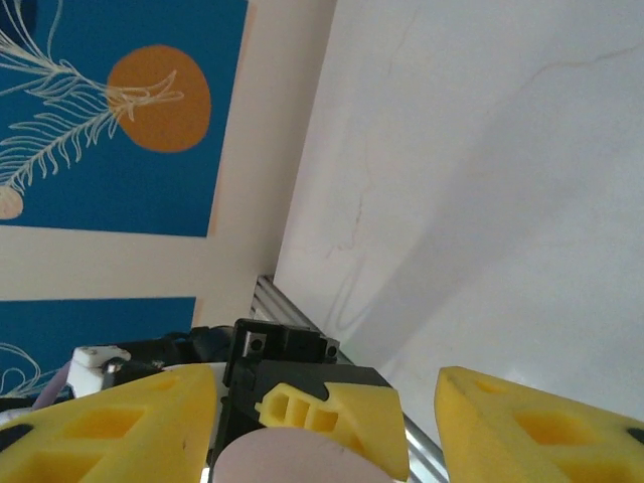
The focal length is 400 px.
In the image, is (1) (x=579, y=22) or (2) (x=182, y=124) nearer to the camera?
(1) (x=579, y=22)

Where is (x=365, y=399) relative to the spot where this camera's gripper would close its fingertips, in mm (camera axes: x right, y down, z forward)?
(16, 26, 53)

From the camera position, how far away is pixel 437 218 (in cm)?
46.0

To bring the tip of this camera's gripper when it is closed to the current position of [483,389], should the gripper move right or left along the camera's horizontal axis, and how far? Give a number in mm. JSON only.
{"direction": "right", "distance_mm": 31}

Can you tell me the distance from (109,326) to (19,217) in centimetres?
23.5

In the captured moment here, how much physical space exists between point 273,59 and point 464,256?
1.598 ft

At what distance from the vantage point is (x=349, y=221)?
1.948 feet

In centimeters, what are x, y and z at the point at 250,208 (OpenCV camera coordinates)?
(-13.3, -6.0, 76.5)

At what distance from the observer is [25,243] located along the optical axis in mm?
593

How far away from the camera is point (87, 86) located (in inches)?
22.31

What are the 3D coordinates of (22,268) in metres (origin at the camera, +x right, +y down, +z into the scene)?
(-0.457, 0.044, 0.602)

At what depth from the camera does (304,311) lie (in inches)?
26.95

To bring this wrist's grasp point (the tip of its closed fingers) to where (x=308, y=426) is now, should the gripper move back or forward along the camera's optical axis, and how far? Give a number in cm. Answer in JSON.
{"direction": "forward", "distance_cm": 5.6}

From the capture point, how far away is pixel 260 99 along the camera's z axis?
0.70 metres

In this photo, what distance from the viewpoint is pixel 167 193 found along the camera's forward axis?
0.68 m

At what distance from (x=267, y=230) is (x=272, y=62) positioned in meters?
0.31

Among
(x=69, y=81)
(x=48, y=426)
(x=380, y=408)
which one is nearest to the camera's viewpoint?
(x=48, y=426)

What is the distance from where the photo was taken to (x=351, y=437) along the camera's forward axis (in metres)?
0.14

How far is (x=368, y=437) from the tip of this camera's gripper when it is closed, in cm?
5.4

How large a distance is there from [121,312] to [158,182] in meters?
0.25

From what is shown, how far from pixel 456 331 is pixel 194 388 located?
39.9 centimetres

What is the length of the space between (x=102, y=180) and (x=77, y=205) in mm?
54

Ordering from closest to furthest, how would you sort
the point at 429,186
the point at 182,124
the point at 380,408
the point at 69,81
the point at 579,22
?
the point at 380,408
the point at 579,22
the point at 429,186
the point at 69,81
the point at 182,124

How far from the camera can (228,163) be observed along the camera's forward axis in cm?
71.3

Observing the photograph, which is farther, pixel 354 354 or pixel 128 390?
pixel 354 354

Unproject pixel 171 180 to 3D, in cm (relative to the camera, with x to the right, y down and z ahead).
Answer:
(-25.2, -10.1, 67.2)

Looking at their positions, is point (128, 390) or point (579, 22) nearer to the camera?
point (128, 390)
